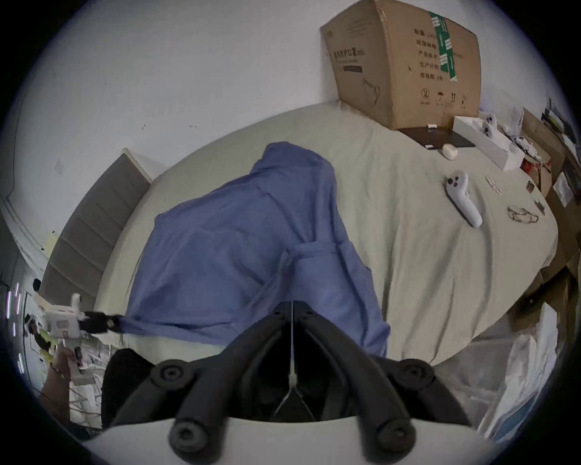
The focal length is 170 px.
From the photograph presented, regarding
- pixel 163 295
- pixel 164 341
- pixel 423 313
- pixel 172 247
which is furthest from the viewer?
pixel 172 247

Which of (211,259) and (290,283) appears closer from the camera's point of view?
(290,283)

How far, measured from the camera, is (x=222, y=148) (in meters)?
0.767

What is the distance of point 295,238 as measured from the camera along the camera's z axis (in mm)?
301

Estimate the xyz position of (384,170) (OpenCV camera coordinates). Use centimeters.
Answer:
(21.6, -14.2, 34.0)

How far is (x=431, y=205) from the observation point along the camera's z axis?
0.837 feet

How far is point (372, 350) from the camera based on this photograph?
15.5 cm

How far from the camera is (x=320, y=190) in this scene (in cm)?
33.6

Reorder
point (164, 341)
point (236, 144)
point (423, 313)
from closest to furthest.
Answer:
point (423, 313)
point (164, 341)
point (236, 144)

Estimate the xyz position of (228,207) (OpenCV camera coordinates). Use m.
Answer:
(-0.156, -0.064, 0.409)

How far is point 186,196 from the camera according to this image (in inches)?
22.02

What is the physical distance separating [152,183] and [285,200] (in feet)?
4.208

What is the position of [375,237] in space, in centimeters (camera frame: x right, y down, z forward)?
(13.9, 0.8, 25.8)

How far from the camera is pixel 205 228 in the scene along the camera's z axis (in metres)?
0.391

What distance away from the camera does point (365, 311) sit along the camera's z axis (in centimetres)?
18.6

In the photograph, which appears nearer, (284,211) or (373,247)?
(373,247)

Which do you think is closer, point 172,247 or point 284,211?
point 284,211

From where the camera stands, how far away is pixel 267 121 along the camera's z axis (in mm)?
844

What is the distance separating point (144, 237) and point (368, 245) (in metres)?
0.751

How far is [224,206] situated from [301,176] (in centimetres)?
20.9

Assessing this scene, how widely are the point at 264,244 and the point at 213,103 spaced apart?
101.0 cm

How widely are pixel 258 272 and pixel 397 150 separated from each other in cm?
46.1

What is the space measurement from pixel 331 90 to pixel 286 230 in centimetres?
100.9
